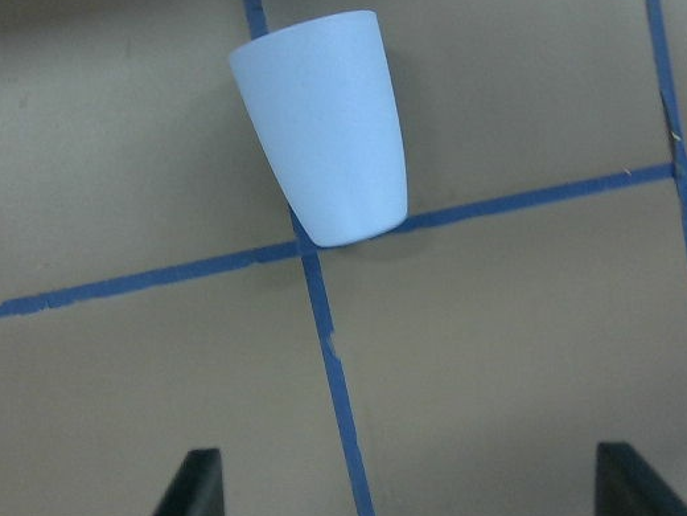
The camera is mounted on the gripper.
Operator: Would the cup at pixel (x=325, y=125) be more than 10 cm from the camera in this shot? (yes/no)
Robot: yes
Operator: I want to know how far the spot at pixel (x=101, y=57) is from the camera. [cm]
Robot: 34.1 cm
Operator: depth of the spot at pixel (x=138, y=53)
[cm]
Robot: 34.2 cm
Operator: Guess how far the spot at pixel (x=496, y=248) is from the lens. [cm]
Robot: 37.0 cm
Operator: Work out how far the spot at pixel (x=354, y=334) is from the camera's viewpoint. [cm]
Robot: 36.7 cm
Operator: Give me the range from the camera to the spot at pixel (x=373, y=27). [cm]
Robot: 29.0 cm
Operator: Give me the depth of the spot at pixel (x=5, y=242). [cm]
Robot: 34.5 cm
